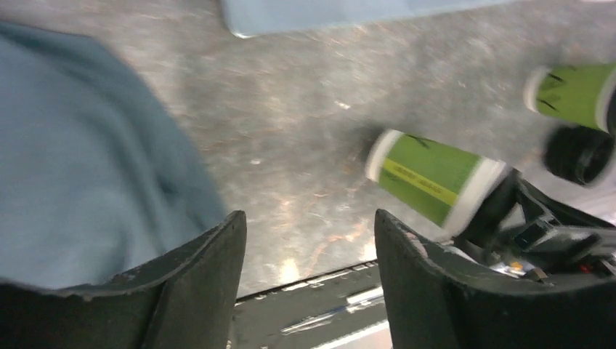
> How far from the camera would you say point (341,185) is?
367mm
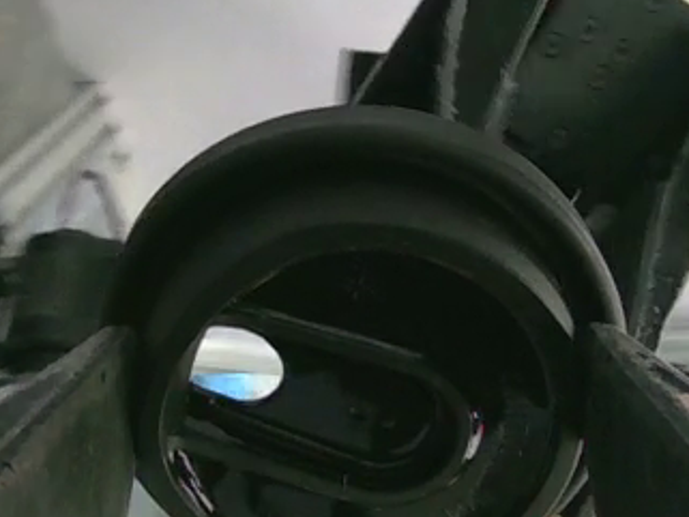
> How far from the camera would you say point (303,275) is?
139mm
